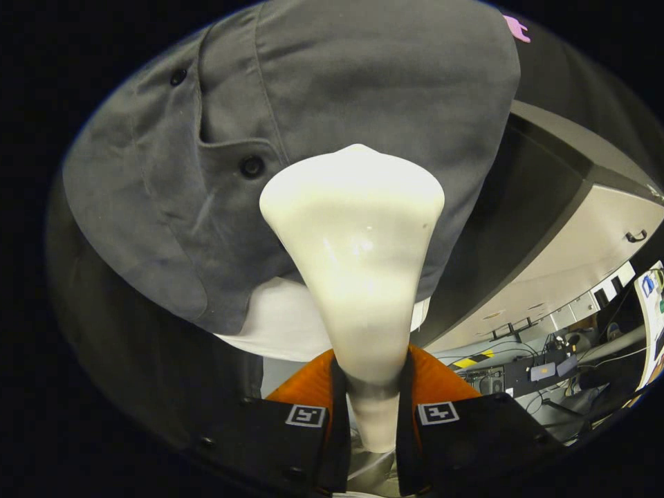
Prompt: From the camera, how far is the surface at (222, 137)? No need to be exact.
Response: 4 inches

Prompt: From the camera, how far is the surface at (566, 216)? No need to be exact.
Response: 3 inches

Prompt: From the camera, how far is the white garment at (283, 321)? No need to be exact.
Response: 10 inches

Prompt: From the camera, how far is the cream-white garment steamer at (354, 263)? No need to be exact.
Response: 4 inches

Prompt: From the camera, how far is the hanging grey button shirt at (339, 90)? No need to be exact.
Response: 4 inches

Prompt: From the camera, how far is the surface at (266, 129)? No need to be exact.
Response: 5 inches

